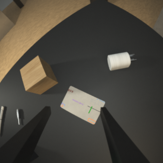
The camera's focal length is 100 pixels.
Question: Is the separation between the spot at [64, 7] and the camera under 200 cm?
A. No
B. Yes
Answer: B. Yes

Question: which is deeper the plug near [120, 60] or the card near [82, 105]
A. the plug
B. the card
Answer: B. the card

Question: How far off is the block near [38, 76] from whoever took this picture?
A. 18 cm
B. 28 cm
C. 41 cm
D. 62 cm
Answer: A. 18 cm

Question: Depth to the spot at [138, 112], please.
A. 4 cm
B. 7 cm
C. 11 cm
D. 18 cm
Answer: D. 18 cm

